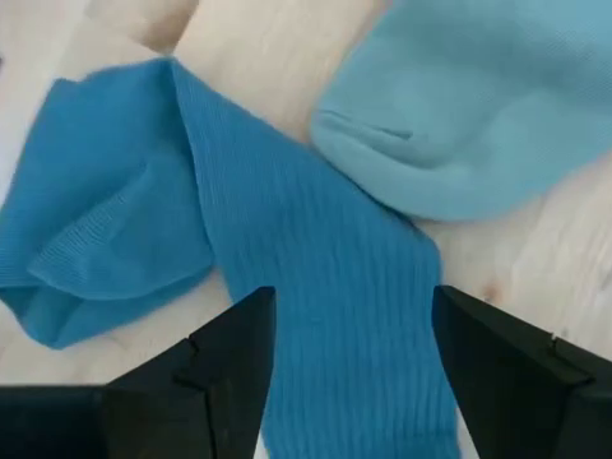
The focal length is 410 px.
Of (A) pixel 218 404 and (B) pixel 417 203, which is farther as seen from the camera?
(B) pixel 417 203

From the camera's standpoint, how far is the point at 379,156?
15.0 cm

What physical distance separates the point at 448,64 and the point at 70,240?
0.15 metres

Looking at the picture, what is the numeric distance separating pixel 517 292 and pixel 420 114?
0.261ft

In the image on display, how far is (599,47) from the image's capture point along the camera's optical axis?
5.75 inches

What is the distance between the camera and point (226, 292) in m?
0.17

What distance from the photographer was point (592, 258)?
0.16 meters

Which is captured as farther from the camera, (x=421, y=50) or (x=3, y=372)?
(x=3, y=372)

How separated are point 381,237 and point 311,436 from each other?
8.0cm

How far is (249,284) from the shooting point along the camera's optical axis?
15.1 cm

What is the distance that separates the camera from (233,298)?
5.96 inches

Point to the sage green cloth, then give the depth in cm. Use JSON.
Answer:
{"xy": [502, 103], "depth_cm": 15.0}

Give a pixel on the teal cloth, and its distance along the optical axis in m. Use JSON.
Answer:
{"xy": [284, 281], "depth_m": 0.151}

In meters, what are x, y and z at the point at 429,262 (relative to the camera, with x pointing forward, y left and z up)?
(0.150, -0.045, -0.012)

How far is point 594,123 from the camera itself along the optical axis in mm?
147

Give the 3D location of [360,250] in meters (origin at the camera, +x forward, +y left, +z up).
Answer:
(0.148, -0.020, -0.008)

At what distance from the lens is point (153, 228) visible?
150 millimetres

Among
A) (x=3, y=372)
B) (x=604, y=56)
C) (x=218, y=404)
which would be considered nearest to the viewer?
(x=218, y=404)

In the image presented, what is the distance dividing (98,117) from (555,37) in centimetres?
17.3
